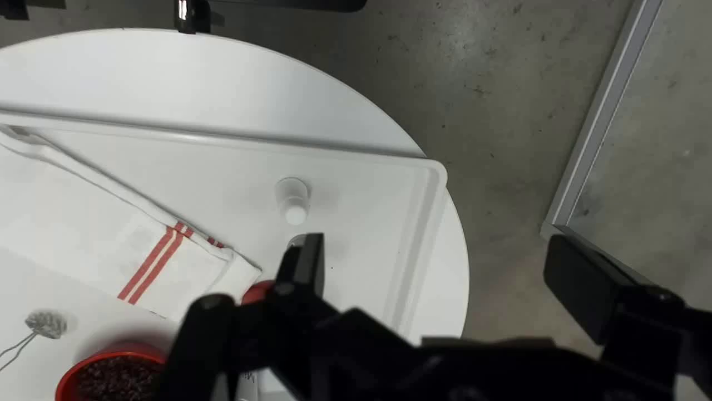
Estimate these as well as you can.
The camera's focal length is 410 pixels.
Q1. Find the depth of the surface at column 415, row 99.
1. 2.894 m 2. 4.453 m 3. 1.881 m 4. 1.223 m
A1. 4. 1.223 m

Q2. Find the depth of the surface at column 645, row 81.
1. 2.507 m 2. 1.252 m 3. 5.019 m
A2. 2. 1.252 m

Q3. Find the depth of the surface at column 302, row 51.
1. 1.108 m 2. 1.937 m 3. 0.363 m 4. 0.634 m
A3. 1. 1.108 m

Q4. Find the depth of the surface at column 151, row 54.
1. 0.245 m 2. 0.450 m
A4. 2. 0.450 m

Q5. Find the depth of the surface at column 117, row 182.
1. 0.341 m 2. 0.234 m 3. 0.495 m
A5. 3. 0.495 m

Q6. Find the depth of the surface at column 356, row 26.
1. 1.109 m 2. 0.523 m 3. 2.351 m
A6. 1. 1.109 m

